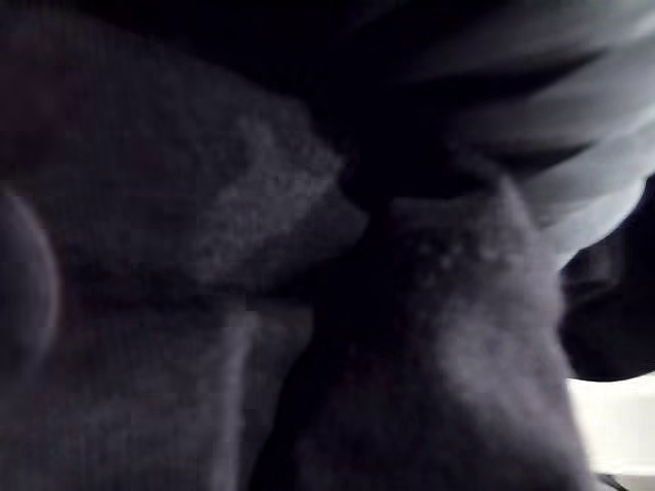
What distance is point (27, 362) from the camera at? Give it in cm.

7.2

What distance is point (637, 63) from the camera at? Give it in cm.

4.9

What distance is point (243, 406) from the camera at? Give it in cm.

5.6

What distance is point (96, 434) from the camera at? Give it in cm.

7.5

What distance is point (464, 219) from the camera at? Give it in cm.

6.0

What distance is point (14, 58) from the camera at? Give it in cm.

6.1

